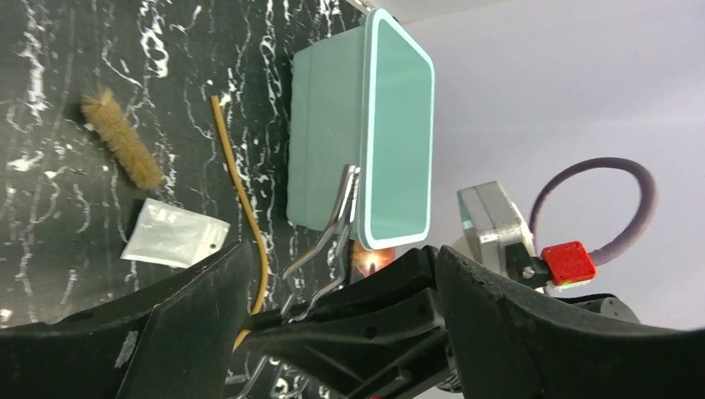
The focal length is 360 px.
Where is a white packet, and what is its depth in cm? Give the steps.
Location: (177, 236)
Endpoints: (167, 265), (185, 209)
Size in the image = sqrt((185 - 167)**2 + (265 - 209)**2) = 59 px
Physical size ~ 6.0 cm
Distance = focal length * physical size / size in the image = 360 * 6.0 / 59 = 36.6 cm
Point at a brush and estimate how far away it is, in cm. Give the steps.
Location: (101, 108)
Endpoints: (109, 147), (134, 131)
Size in the image = sqrt((134 - 109)**2 + (147 - 131)**2) = 30 px
Physical size ~ 2.4 cm
Distance = focal length * physical size / size in the image = 360 * 2.4 / 30 = 28.8 cm
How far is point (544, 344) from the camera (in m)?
0.067
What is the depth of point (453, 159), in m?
0.768
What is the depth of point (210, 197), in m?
0.403
